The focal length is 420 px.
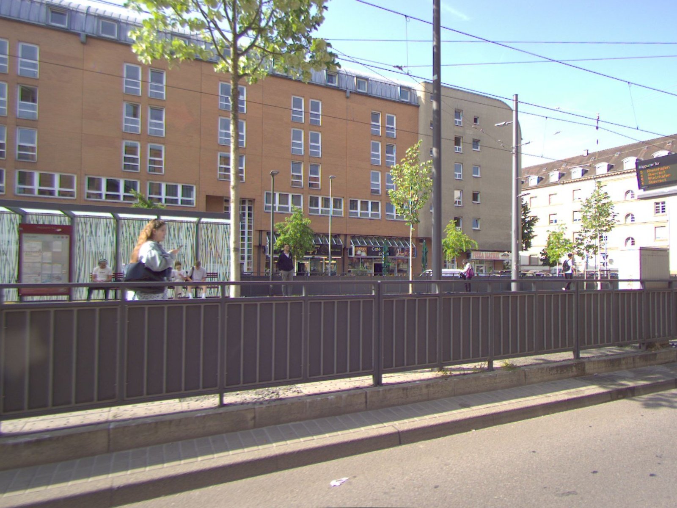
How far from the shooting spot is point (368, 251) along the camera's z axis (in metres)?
38.8

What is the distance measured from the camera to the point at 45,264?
1316 cm

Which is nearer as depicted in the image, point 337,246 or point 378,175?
point 337,246

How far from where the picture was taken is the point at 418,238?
1677 inches

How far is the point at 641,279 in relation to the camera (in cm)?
578

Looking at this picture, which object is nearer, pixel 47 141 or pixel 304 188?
pixel 47 141

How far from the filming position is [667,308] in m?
5.89

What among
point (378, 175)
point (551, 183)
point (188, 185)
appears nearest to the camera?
point (188, 185)

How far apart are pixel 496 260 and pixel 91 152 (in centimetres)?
3931

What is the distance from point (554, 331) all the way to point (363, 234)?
3826cm

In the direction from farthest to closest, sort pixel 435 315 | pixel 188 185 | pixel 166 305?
pixel 188 185, pixel 435 315, pixel 166 305

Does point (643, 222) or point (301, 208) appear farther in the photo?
point (643, 222)

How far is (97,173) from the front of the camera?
103 feet

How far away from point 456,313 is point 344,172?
3515 centimetres

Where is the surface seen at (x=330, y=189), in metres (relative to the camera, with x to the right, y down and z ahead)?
(-0.64, -5.61, 38.07)

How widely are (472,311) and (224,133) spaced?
3.09 metres

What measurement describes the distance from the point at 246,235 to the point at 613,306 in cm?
3275

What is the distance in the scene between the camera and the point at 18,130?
102 ft

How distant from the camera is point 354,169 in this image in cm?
3896

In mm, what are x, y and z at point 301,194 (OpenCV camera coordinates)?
(-3168, -4992, 36986)

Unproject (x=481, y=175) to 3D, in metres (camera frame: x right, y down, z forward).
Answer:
(15.47, -8.10, 43.99)

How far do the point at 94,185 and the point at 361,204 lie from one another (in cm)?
2238

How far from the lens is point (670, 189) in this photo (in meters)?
7.90
